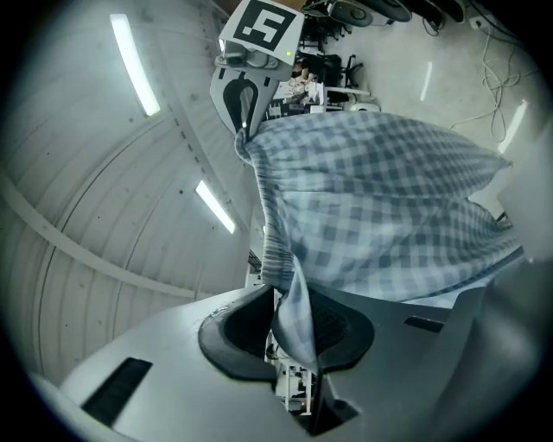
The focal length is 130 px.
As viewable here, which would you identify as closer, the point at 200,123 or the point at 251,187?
the point at 200,123

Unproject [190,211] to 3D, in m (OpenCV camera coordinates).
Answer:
(-1.443, -0.135, 1.850)

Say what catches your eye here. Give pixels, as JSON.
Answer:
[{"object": "checked cloth", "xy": [380, 208]}]

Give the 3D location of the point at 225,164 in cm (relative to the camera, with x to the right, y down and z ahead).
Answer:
(-137.3, -141.2, 299.9)

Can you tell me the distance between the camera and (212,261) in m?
2.334

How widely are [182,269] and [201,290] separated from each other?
0.604 meters

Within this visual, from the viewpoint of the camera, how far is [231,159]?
3263 mm

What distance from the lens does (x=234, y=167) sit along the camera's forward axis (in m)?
3.498

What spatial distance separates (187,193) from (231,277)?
7.353 ft

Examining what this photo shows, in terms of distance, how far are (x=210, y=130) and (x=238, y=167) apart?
1.526 meters

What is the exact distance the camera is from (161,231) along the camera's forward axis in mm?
1296

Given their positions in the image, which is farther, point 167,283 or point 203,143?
point 203,143

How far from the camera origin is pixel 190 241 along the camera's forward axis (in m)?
1.818

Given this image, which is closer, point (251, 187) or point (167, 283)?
point (167, 283)

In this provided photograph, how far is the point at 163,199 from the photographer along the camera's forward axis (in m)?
1.346

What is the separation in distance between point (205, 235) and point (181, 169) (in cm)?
120.1

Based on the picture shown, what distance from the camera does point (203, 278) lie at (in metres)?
2.021

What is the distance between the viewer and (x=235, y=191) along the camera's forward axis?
11.580 ft
